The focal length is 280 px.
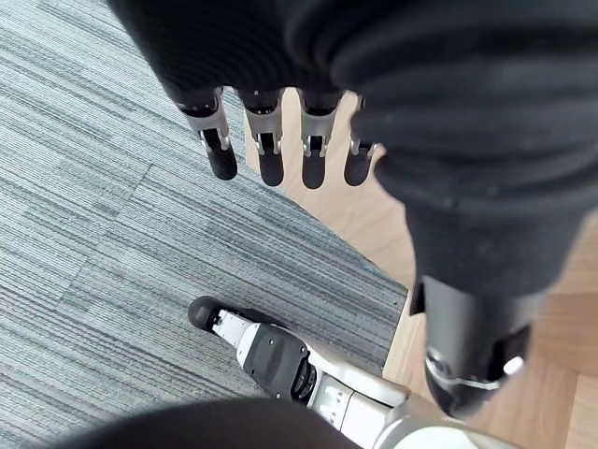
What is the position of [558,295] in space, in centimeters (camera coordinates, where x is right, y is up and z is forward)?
(26.4, -6.6, 30.0)

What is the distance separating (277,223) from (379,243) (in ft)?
0.715

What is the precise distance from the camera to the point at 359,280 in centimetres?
58.4

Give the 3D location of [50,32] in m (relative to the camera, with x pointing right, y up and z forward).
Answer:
(-0.542, 0.421, 0.587)

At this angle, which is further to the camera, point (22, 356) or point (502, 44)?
point (22, 356)

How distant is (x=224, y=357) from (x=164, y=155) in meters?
0.404

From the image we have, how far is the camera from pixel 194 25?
0.051 metres

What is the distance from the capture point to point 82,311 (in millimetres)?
474

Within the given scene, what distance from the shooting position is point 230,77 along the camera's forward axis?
69 mm

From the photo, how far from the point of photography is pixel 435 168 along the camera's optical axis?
5.2 centimetres

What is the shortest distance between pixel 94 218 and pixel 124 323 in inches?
7.74

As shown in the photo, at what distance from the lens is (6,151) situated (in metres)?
0.511

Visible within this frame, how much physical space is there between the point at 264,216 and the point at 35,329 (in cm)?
41.9

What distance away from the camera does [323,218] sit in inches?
20.45

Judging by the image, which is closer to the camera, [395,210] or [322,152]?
[322,152]

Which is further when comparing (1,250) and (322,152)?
(1,250)

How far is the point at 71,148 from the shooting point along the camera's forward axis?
1.758 feet

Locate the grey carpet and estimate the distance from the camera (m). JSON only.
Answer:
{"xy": [84, 187], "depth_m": 0.524}
